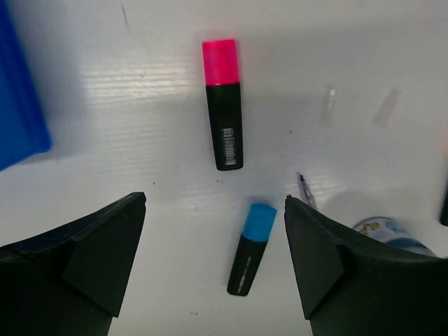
### Could a parallel gripper set to 0.047 metres close around the blue-capped highlighter at [260, 220]? Yes or no?
yes

### Is the pink-capped highlighter at [220, 52]'s width under 0.013 metres? Yes or no?
no

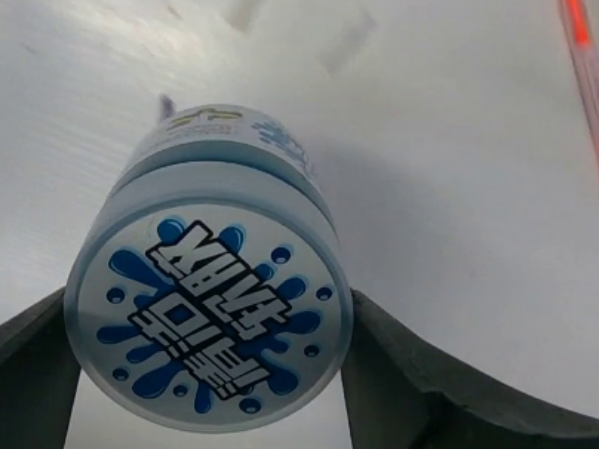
### Could a parallel gripper set to 0.1 metres close around the round blue-and-white plastic tub? Yes or no?
yes

